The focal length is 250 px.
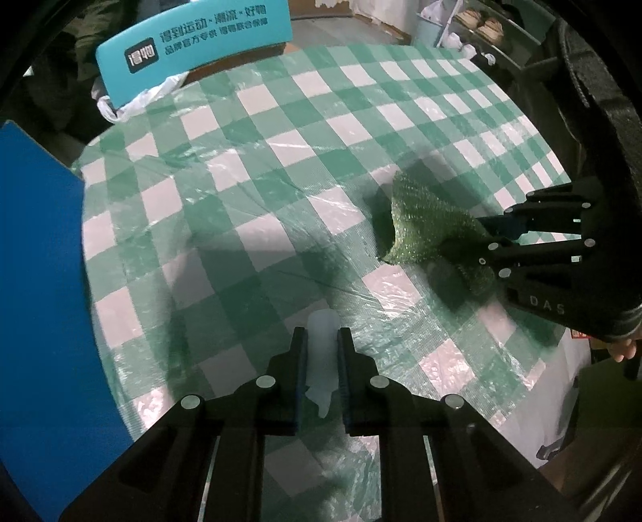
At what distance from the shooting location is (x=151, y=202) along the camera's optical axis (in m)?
0.148

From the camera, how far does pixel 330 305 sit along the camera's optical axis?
15.2cm

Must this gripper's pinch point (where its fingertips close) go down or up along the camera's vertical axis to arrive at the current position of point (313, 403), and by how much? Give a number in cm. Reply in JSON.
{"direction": "down", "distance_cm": 4.3}

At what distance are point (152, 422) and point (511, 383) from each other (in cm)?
24.7

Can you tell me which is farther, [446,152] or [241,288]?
[446,152]

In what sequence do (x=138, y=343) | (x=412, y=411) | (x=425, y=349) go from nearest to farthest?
(x=412, y=411)
(x=138, y=343)
(x=425, y=349)

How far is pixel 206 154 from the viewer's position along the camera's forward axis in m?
0.167

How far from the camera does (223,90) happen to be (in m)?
0.176

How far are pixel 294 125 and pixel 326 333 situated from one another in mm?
171

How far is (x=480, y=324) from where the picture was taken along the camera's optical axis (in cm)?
14.9

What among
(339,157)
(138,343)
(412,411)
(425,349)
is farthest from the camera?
(339,157)

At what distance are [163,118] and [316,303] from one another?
0.713ft

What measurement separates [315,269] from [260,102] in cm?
16.4

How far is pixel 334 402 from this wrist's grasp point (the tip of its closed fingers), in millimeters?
43

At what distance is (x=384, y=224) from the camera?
0.571ft

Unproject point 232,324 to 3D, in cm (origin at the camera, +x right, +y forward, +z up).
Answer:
(-5.2, 13.9, -3.2)

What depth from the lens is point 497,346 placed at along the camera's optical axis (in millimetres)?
141

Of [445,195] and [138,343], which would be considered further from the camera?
[445,195]

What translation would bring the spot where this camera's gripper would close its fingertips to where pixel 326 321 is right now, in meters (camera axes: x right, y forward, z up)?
(0.004, -0.003, 0.008)

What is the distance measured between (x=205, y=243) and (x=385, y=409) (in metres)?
0.141

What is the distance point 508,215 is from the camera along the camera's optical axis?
14.0 centimetres

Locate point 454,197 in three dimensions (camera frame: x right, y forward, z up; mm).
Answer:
(121, 190, 66)

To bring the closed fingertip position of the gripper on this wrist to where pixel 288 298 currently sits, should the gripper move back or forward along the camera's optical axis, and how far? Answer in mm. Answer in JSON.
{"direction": "forward", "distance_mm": 20}

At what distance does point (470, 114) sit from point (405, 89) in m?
0.095

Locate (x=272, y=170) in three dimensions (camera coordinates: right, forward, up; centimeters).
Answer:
(-3.6, 17.3, 7.6)

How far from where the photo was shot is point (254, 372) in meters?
0.132

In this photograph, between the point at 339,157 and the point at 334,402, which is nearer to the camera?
the point at 334,402
